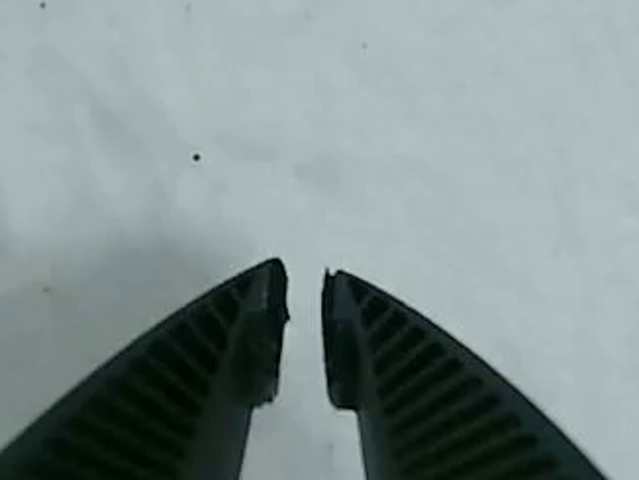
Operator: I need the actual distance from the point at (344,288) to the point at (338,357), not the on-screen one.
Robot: 0.4 in
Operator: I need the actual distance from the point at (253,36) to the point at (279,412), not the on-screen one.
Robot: 2.7 in
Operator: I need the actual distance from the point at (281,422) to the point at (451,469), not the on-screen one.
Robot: 2.8 in
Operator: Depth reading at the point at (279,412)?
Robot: 6.5 in
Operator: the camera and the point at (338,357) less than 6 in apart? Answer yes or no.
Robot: Yes
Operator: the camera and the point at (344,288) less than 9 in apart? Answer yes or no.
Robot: Yes
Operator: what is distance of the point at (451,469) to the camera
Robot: 3.8 in
